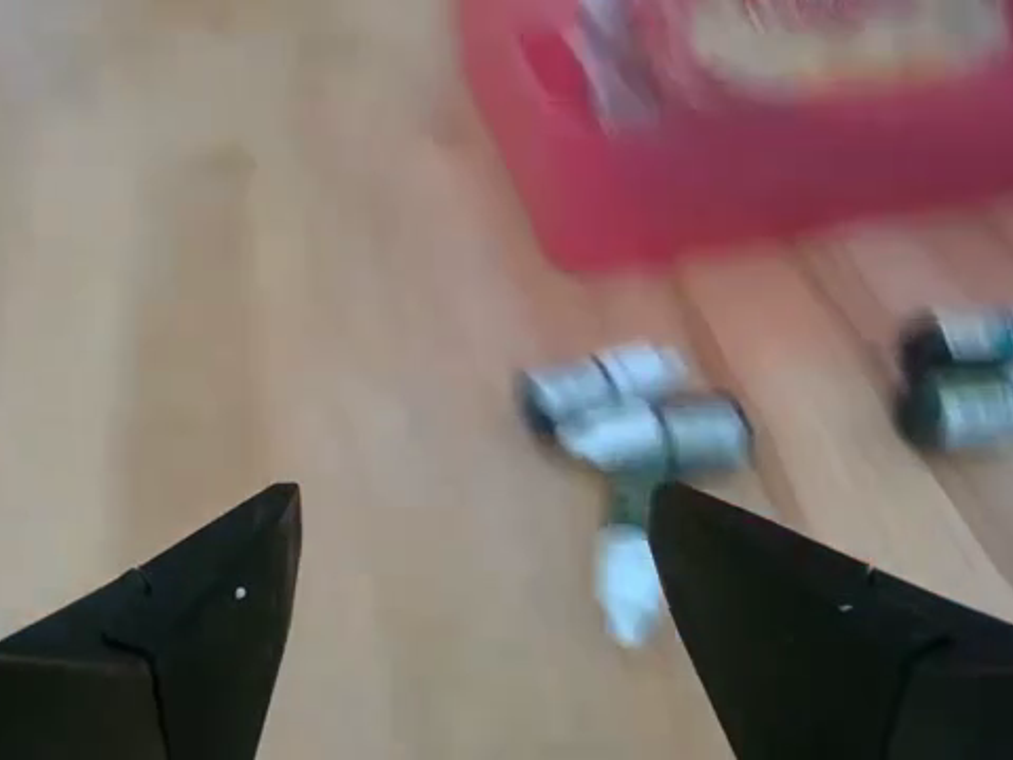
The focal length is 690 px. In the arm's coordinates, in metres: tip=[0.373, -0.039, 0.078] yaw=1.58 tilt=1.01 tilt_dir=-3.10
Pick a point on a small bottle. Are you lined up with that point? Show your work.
Small bottle: pixel (988, 408)
Where the gripper would land if lowered vertically: (473, 660)
Gap right in the image ≈ 0.147 m
Gap up in the image ≈ 0.059 m
Image right, in the arm's axes = (cos(yaw), sin(yaw)) = (cos(1.58), sin(1.58)) = (-0.009, 1.000)
Image up, in the arm's axes = (-sin(yaw), cos(yaw)) = (-1.000, -0.009)
Move = gap right × image right + gap up × image up = 0.147 × (-0.009, 1.000) + 0.059 × (-1.000, -0.009) = (-0.060, 0.146) m
New position = tip + move = (0.373, -0.039) + (-0.060, 0.146) = (0.313, 0.107) m
Length of the move = √((-0.060)² + 0.146²) = 0.158 m
Lined up (within 0.02 m)? 0.158 ≥ 0.02, so no
